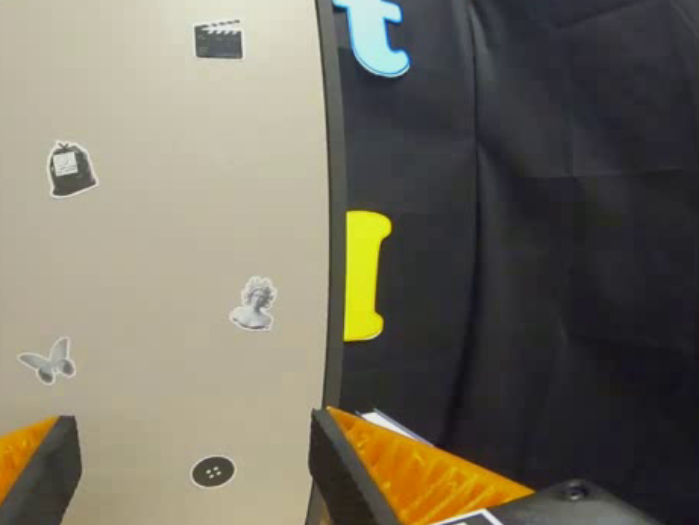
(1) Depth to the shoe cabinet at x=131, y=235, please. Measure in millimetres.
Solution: 367 mm
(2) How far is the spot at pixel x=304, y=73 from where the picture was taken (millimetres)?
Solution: 414 mm
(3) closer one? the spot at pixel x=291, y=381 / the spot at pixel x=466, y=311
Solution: the spot at pixel x=291, y=381
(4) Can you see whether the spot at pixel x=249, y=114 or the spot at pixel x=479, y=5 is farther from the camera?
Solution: the spot at pixel x=479, y=5
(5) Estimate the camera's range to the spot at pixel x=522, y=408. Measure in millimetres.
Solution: 1011 mm
